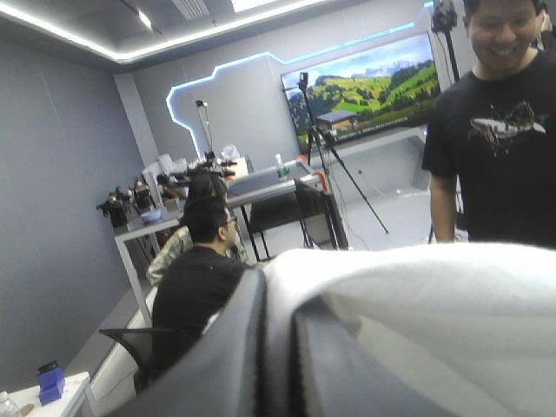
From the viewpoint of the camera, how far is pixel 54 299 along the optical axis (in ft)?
10.785

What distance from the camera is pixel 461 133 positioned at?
112.6cm

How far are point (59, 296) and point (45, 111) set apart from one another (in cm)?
164.8

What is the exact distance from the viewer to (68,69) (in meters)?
4.508

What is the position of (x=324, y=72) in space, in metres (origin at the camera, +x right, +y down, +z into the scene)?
(0.612, -1.414, 5.307)

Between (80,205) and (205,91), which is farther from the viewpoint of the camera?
(205,91)

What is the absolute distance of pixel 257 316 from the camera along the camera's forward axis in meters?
0.091

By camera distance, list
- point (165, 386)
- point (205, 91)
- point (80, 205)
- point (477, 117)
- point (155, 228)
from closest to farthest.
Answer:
point (165, 386)
point (477, 117)
point (155, 228)
point (80, 205)
point (205, 91)

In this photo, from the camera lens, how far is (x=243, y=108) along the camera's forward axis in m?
5.533

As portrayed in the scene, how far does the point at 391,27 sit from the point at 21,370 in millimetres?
4923

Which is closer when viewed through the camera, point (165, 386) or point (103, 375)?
point (165, 386)

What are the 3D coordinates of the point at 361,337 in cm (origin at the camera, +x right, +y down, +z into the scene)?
(2.5, 4.3, 12.3)

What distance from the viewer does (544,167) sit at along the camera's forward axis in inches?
39.78

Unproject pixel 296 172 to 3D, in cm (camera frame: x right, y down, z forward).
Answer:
(16.1, -10.8, 316.8)

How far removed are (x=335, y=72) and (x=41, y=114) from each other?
128.39 inches

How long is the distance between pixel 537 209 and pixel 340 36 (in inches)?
180.61

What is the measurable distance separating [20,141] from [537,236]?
3529 mm

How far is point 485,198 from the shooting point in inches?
45.91

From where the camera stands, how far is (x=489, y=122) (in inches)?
41.69

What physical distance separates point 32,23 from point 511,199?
3.896 metres

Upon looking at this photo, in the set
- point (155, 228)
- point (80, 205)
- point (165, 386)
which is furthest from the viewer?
point (80, 205)

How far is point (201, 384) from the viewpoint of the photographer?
6.7cm

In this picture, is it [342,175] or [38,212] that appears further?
[342,175]
